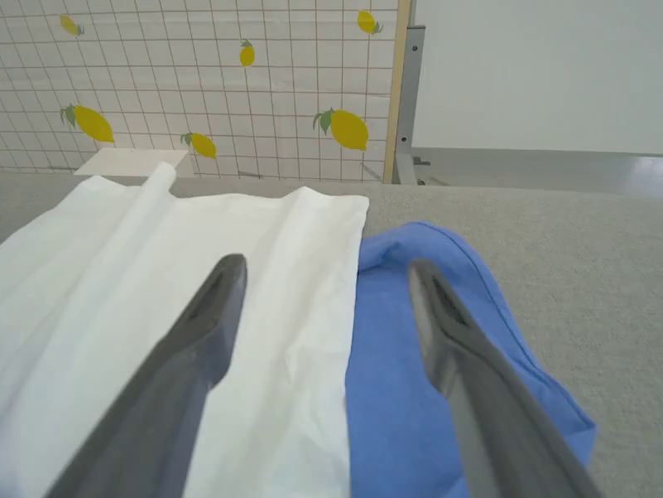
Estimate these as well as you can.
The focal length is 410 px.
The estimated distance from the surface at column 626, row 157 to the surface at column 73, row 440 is 49.6 inches.
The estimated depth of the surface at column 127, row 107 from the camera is 34.6 inches.
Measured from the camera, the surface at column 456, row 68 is 36.6 inches away.
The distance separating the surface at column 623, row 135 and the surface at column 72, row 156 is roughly 53.3 inches.
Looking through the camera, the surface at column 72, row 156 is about 38.6 inches away.
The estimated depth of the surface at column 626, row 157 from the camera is 41.1 inches.
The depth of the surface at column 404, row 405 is 8.5 inches.
